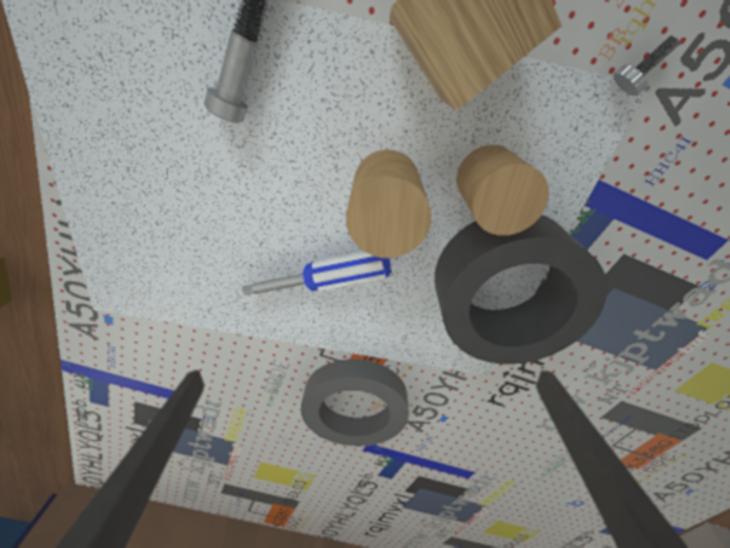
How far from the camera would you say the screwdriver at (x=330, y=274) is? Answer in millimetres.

around 268 millimetres

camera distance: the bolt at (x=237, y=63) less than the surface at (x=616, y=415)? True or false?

true

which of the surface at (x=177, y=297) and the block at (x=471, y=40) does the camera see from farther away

the surface at (x=177, y=297)

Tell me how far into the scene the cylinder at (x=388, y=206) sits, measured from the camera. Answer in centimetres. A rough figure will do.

around 19 centimetres

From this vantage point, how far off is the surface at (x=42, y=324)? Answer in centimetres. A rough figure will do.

around 131 centimetres

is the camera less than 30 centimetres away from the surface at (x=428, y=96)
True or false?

true

